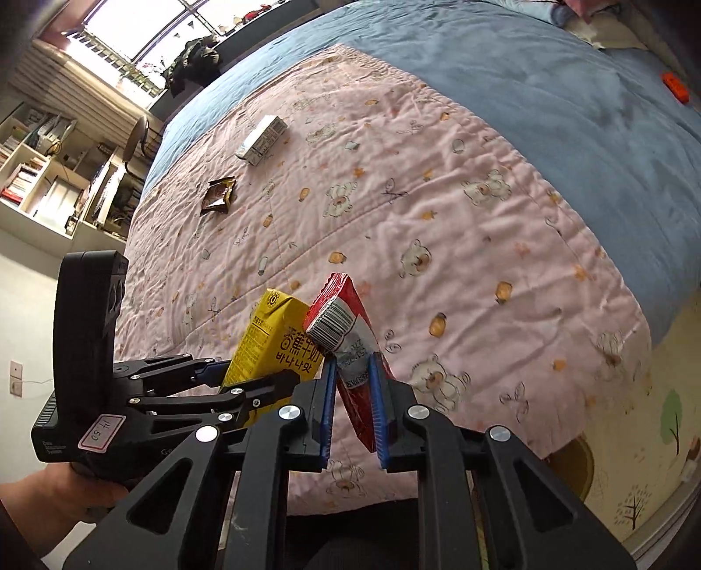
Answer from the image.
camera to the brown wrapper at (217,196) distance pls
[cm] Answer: 47.3
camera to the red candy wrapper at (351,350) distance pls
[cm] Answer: 11.9
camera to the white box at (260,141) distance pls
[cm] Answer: 44.8
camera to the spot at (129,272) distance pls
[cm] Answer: 62.4
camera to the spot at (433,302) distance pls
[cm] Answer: 25.6
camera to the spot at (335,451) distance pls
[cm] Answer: 25.7
